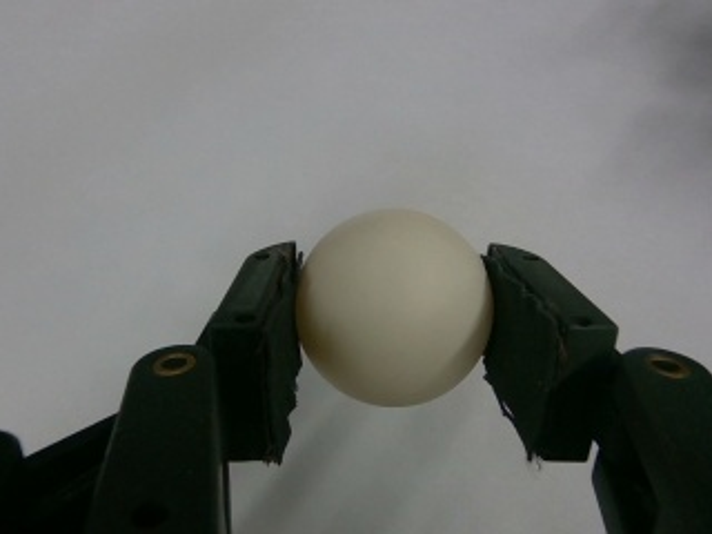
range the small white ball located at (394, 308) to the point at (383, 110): 18.7 centimeters
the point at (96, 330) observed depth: 18.1 centimeters
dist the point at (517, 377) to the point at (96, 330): 16.2 centimeters
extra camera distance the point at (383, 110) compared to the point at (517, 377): 16.5 centimeters
